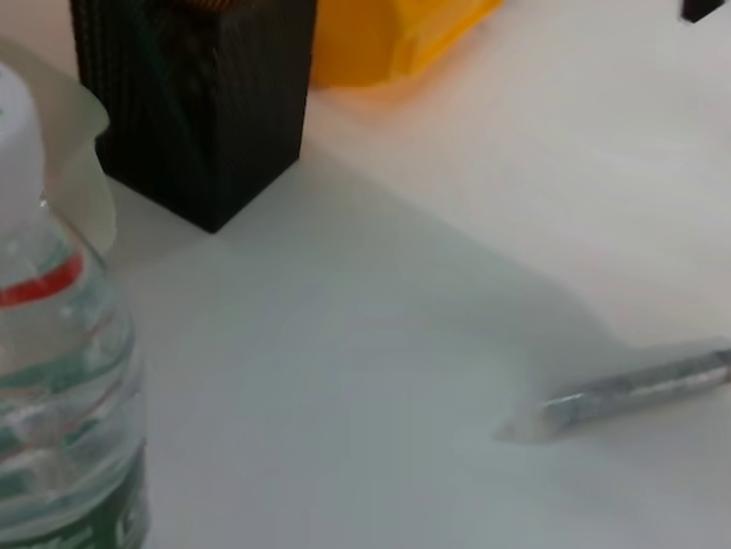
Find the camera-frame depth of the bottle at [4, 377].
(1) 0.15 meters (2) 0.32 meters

1

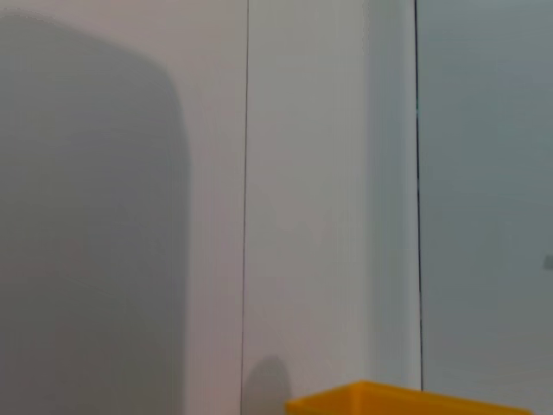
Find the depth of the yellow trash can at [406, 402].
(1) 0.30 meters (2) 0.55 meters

2

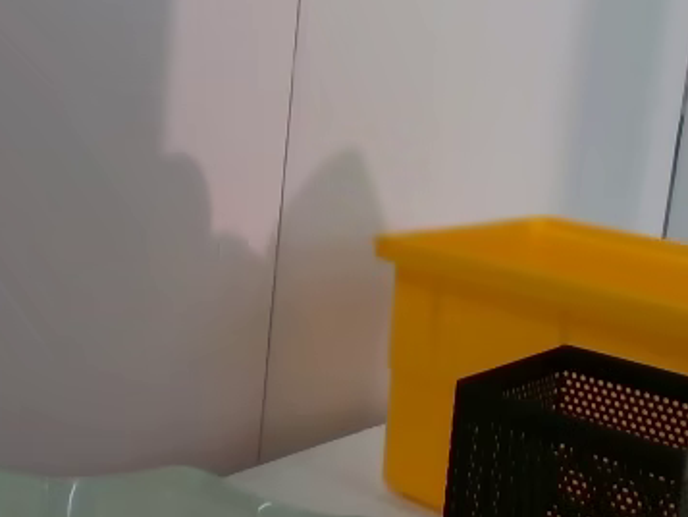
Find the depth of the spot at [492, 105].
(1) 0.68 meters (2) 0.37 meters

1

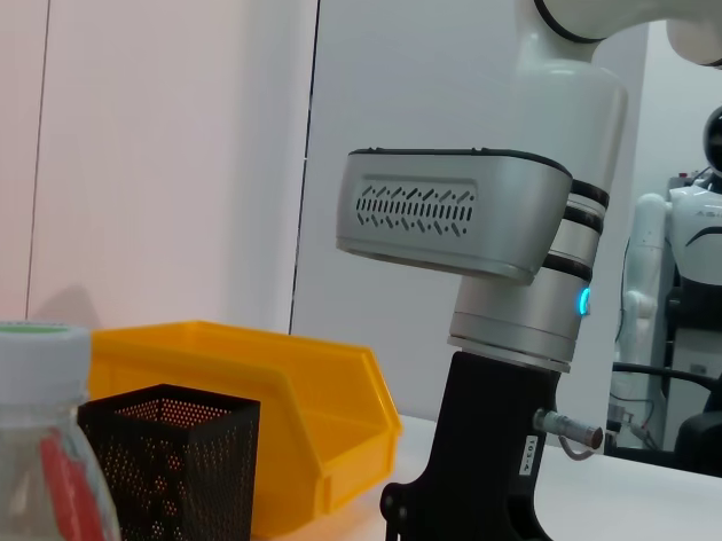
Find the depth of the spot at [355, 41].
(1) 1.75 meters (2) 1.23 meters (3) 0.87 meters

3

